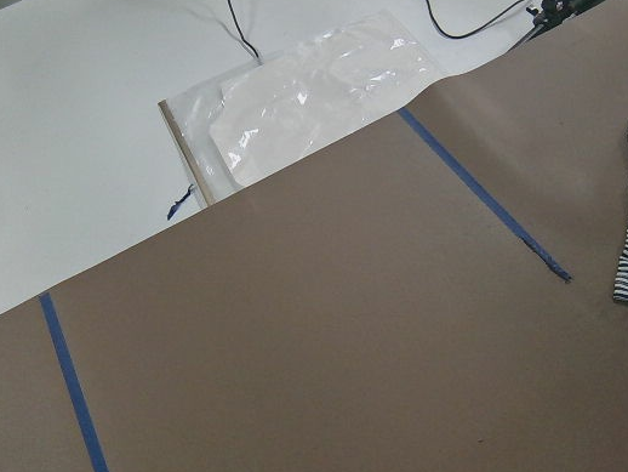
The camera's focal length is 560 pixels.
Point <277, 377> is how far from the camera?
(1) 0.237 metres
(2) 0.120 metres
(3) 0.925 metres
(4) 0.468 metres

(4)

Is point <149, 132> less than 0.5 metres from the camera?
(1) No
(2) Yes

(1)

